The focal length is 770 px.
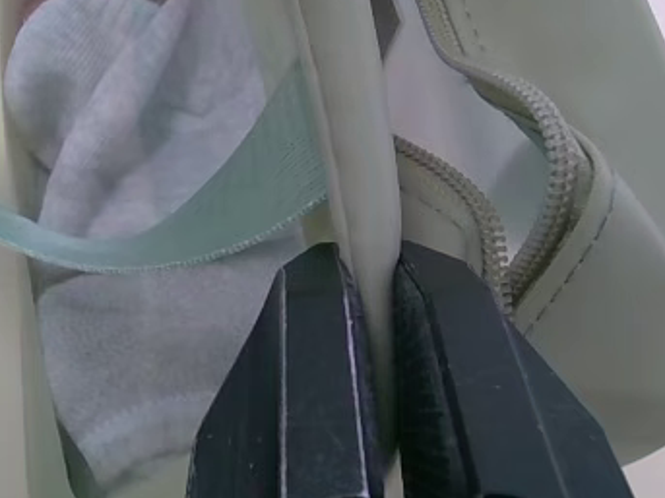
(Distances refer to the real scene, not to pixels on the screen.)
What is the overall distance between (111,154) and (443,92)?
0.338 ft

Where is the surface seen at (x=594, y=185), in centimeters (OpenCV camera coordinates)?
(3.4, -0.8, 10.1)

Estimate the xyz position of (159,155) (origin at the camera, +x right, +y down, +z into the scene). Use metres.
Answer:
(-0.046, -0.025, 0.201)

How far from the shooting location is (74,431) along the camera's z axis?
0.595 feet

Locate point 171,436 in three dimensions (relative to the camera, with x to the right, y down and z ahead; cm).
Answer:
(-3.7, 4.4, 17.7)

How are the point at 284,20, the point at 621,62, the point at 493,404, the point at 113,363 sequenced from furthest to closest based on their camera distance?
the point at 113,363
the point at 621,62
the point at 284,20
the point at 493,404

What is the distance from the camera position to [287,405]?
0.065 m

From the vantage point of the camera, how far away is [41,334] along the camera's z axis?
0.196m

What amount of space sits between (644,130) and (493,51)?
0.094ft

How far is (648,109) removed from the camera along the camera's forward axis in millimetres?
122

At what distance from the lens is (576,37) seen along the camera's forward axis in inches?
5.09

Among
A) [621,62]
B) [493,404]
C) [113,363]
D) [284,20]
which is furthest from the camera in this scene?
[113,363]

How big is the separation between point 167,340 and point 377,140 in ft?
0.380

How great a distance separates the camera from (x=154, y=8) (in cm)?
20.6

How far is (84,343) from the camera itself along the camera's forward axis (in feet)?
0.614

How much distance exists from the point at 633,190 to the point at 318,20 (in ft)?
0.189

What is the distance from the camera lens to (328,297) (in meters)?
0.077

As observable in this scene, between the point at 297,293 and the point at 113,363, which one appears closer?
the point at 297,293

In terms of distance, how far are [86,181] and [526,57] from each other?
11.7 centimetres

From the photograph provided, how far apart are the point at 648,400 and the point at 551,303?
2.4 centimetres

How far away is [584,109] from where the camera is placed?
4.87 inches

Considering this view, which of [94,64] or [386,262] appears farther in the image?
[94,64]
